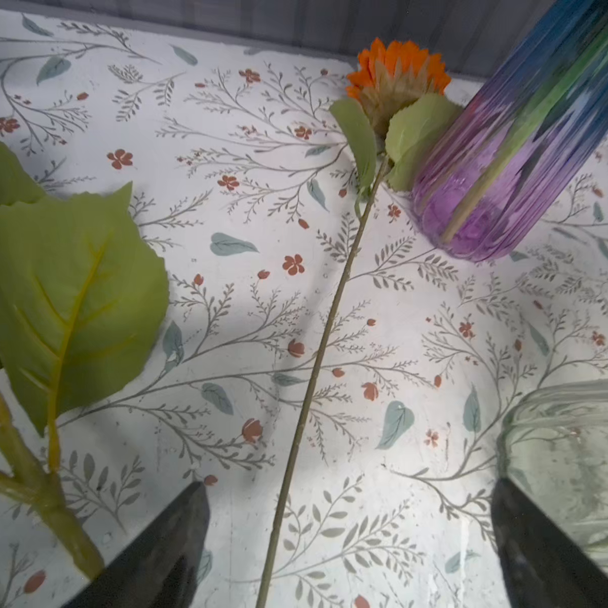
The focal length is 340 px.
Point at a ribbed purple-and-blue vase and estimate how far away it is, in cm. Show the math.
Position in the image: (542, 112)
Opposite edges: (509, 57), (601, 138)
Size in the image = √((601 - 509)² + (138 - 57)²) = 123 px
True size ≈ 7.4 cm
Distance from the camera = focal length · true size / size in the image = 340 · 7.4 / 123 = 20.5 cm
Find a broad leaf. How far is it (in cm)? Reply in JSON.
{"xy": [66, 277], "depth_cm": 17.6}
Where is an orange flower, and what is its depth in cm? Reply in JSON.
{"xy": [400, 72], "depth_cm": 28.2}
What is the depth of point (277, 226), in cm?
25.9
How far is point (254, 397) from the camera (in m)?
0.204
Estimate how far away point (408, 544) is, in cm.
19.5
